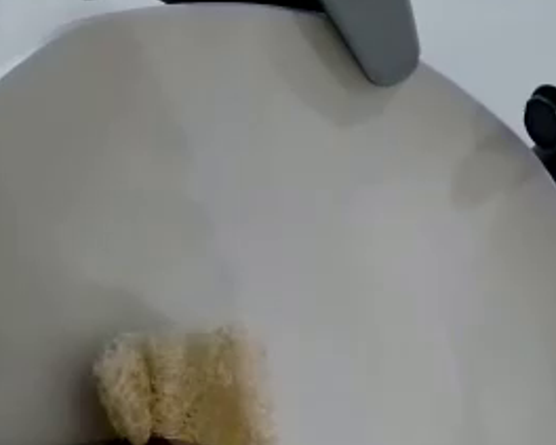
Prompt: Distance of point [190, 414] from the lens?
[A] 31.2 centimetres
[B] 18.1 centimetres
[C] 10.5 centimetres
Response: [C] 10.5 centimetres

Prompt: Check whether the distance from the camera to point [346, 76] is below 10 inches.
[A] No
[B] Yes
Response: [B] Yes

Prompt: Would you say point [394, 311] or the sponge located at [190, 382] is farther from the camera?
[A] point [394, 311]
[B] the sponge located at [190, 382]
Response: [A] point [394, 311]

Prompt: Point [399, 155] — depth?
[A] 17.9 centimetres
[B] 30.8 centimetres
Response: [A] 17.9 centimetres

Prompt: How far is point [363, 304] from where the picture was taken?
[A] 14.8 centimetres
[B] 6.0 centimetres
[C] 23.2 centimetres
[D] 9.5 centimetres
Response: [A] 14.8 centimetres

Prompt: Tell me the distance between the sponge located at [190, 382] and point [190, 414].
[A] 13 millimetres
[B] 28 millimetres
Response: [A] 13 millimetres

